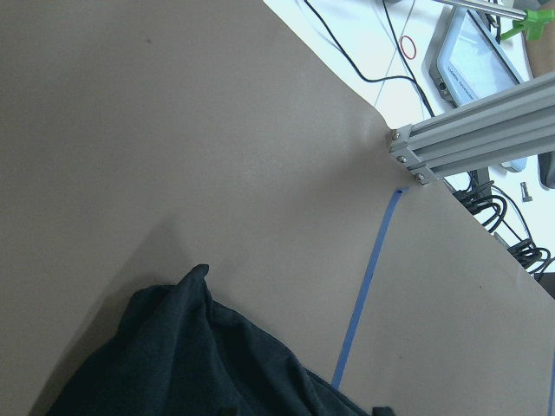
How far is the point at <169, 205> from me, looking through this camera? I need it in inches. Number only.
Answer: 11.4
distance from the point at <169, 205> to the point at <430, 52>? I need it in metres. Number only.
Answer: 0.623
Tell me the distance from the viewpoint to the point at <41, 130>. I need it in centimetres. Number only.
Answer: 25.0
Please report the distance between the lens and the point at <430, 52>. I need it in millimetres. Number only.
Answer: 722
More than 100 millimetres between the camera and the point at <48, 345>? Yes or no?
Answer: Yes.
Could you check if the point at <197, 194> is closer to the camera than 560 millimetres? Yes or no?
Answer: Yes.
